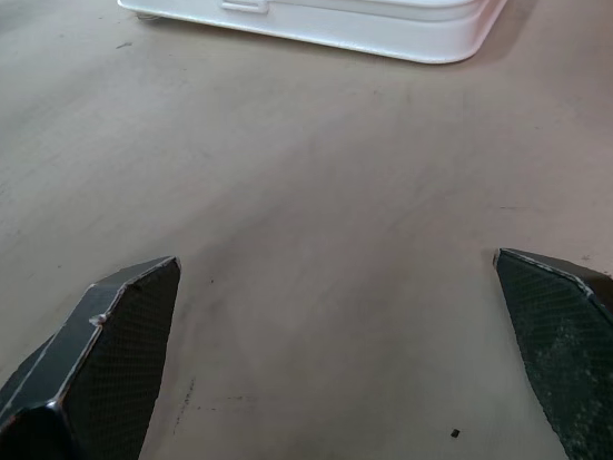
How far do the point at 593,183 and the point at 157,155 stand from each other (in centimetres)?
13.5

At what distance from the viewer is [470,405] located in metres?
0.087

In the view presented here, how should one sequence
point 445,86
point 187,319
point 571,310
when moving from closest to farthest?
point 571,310, point 187,319, point 445,86

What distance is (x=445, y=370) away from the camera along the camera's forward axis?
9.2 centimetres

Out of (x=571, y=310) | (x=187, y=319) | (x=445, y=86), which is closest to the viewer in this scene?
(x=571, y=310)

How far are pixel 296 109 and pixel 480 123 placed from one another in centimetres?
6.3

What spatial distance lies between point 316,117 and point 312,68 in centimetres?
3.4

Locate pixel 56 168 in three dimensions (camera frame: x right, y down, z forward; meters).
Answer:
(-0.091, -0.022, 0.156)

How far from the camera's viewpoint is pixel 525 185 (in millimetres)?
121

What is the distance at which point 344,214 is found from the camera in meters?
0.123

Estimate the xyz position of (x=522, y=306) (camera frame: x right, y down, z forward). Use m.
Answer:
(0.041, 0.015, 0.084)

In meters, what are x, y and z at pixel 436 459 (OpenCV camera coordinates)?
(0.024, 0.042, 0.082)

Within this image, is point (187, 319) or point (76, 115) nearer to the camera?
point (187, 319)

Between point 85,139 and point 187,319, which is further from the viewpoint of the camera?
point 85,139

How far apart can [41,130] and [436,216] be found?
16.0 centimetres

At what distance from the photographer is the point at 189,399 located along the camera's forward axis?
9.5 cm

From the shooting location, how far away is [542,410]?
0.087m

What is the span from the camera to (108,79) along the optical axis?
20.0 cm

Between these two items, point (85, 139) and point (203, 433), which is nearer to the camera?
point (203, 433)

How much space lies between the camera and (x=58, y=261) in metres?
0.125

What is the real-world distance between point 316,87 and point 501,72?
0.219 feet

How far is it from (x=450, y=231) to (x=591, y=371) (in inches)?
2.00

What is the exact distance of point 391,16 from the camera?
161mm
